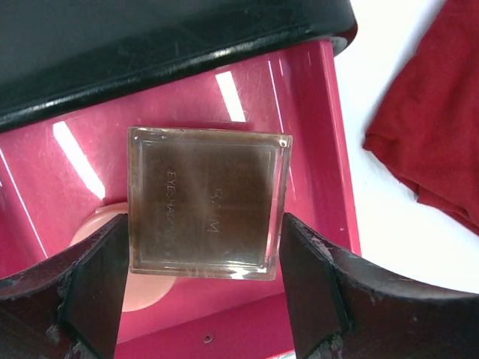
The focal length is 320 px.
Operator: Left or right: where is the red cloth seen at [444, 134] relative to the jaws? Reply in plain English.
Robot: That's right.
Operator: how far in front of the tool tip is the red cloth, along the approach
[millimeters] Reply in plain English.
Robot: Looks like 130mm.
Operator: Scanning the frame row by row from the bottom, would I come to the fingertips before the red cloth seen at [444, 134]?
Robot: Yes.
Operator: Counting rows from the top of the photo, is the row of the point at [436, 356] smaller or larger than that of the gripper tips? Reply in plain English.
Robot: The row number is larger for the point at [436, 356].
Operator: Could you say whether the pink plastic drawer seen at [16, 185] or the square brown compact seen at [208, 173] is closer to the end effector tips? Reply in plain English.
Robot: That's the square brown compact.
